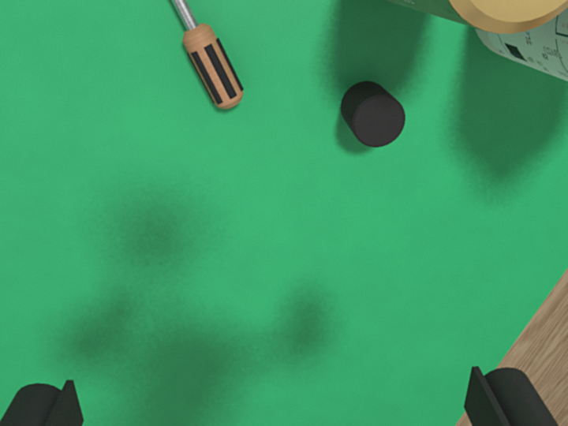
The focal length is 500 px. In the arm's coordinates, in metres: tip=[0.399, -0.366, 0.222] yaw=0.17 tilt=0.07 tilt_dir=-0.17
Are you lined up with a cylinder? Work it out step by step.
Cylinder: at (372, 113)
Where the gripper would land: (248, 137)
Error right in the picture ≈ 0.067 m
Error up in the picture ≈ 0.022 m
Picture right, in the arm's axes = (cos(yaw), sin(yaw)) = (cos(0.17), sin(0.17)) = (0.986, 0.169)
Picture up, in the arm's axes = (-sin(yaw), cos(yaw)) = (-0.169, 0.986)
Move = error right × picture right + error up × picture up = 0.067 × (0.986, 0.169) + 0.022 × (-0.169, 0.986) = (0.062, 0.033) m
Target = tip + move = (0.399, -0.366) + (0.062, 0.033) = (0.461, -0.333) m
Length of the move = √(0.062² + 0.033²) = 0.070 m
Lined up (within 0.02 m)? 0.070 ≥ 0.02, so no
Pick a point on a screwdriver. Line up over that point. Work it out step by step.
Screwdriver: at (209, 59)
Where the gripper would land: (248, 137)
Error right in the picture ≈ -0.019 m
Error up in the picture ≈ 0.050 m
Picture right, in the arm's axes = (cos(yaw), sin(yaw)) = (cos(0.17), sin(0.17)) = (0.986, 0.169)
Picture up, in the arm's axes = (-sin(yaw), cos(yaw)) = (-0.169, 0.986)
Move = error right × picture right + error up × picture up = -0.019 × (0.986, 0.169) + 0.050 × (-0.169, 0.986) = (-0.027, 0.046) m
Target = tip + move = (0.399, -0.366) + (-0.027, 0.046) = (0.372, -0.320) m
Length of the move = √((-0.027)² + 0.046²) = 0.053 m
Lined up already (within 0.02 m)? 0.053 ≥ 0.02, so no
